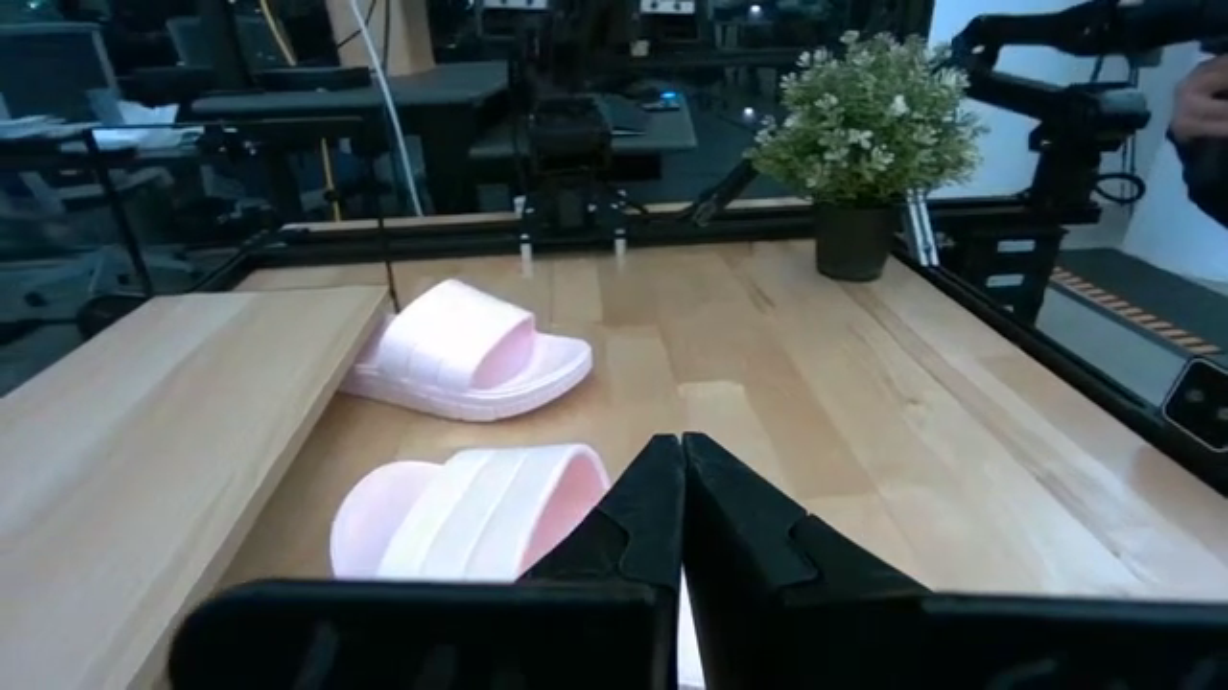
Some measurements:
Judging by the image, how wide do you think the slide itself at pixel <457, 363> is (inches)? About 3.7 in
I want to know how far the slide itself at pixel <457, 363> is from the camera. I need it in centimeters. About 41.6 cm
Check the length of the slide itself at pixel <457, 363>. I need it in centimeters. About 13.9 cm
